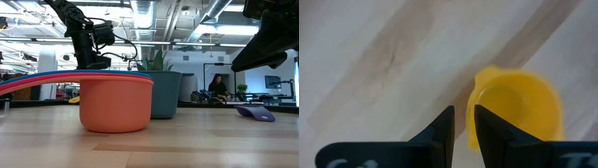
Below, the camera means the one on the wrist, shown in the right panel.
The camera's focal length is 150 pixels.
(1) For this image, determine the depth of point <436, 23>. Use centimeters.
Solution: 15.8 centimeters
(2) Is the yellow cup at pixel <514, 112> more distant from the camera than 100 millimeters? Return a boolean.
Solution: true
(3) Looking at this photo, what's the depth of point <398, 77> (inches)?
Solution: 6.2 inches
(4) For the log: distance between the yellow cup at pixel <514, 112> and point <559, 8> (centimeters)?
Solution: 11.9 centimeters
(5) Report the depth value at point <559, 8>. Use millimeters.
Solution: 156 millimeters
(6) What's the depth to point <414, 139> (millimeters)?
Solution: 60 millimeters
